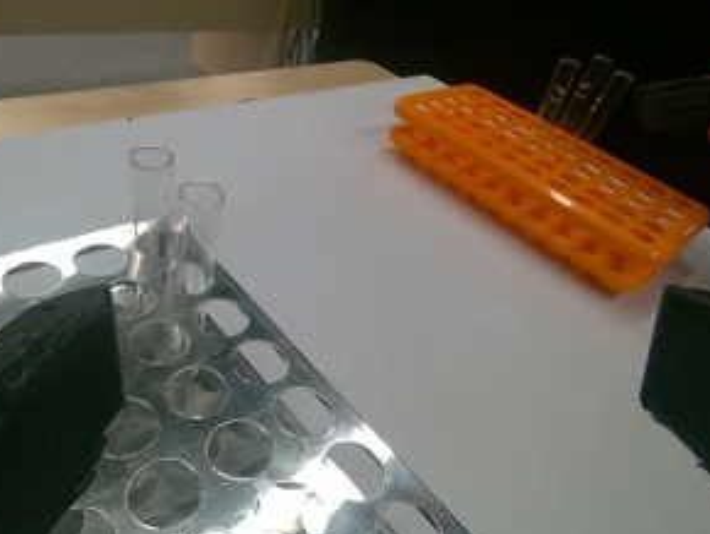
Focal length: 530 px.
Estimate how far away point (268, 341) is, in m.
0.18
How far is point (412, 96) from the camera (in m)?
0.46
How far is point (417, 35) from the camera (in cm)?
133.3
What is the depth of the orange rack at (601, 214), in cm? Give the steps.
Actual size ≈ 23.4 cm
Edge pixels: (396, 108), (671, 256)
Size in the image = √((671 − 396)² + (256 − 108)²) = 312 px
Distance = focal length × actual size ÷ size in the image = 530 × 23.4 ÷ 312 = 39.8 cm
